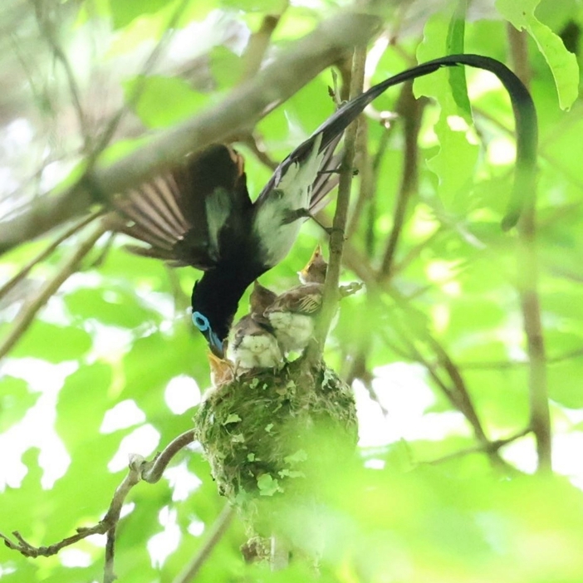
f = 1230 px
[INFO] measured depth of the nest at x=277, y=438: 0.615 meters
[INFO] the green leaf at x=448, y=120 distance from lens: 0.538 meters
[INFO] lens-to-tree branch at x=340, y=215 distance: 0.522 meters
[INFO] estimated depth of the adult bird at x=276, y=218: 0.686 meters
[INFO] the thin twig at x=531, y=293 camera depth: 0.621 meters
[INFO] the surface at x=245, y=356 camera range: 0.646 meters
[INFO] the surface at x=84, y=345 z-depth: 0.650 meters
